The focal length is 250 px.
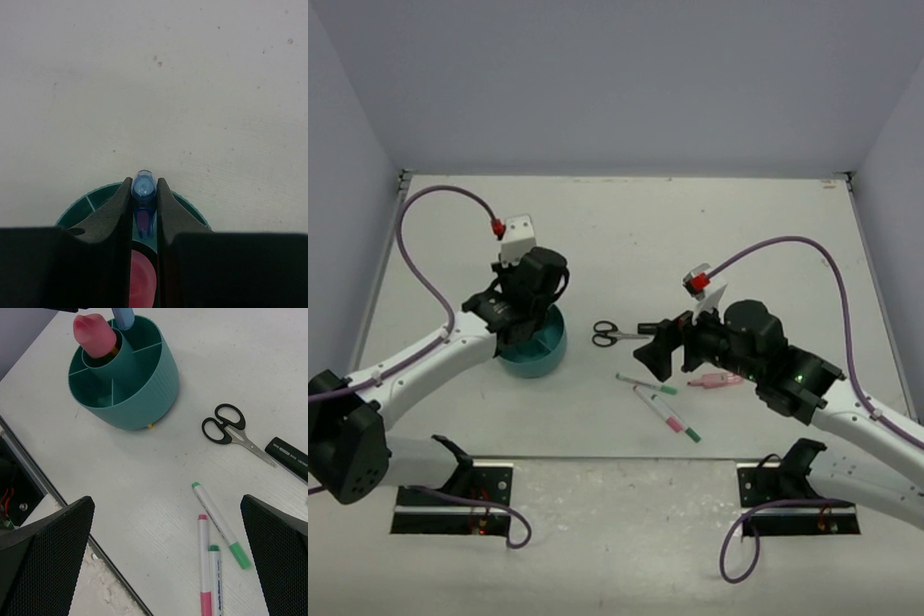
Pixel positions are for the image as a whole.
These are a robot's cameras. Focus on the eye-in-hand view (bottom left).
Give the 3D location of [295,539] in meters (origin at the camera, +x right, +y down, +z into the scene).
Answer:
(0.049, 0.027, 0.083)

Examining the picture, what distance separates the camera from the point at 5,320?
0.59 m

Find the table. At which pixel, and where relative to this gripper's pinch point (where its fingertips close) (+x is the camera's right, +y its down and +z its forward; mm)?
[279,359], offset (173, -167, 202)

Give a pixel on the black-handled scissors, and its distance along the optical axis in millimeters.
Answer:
[231,429], 347 millimeters

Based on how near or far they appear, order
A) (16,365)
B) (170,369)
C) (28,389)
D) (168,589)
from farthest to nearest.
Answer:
(16,365) > (28,389) > (170,369) > (168,589)

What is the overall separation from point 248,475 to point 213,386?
5.87 inches

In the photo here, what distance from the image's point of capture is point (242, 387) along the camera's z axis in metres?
0.36

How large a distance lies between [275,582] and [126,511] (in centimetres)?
29.2

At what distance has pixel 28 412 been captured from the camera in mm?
536

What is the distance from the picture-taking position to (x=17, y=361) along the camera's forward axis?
608mm

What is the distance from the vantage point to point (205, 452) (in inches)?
13.96

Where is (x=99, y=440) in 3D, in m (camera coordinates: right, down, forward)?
(-0.092, -0.038, 0.438)

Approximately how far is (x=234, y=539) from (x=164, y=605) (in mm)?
122

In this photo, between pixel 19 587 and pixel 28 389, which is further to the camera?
pixel 28 389

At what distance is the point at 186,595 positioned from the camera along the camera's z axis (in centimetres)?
30.9

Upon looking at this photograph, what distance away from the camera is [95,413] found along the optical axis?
348mm

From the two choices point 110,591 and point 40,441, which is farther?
point 40,441

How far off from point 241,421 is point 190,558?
0.639 ft

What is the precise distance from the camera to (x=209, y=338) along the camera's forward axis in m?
0.41
